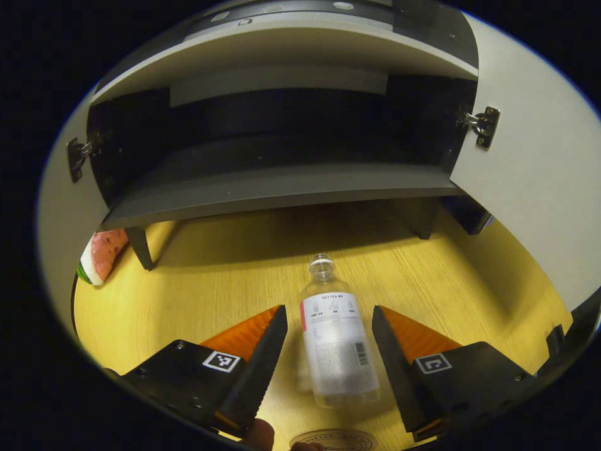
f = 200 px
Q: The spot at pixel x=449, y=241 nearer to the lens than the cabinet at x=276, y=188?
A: no
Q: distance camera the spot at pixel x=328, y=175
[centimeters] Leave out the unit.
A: 19.6
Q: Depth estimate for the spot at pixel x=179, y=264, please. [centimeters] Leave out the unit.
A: 26.2
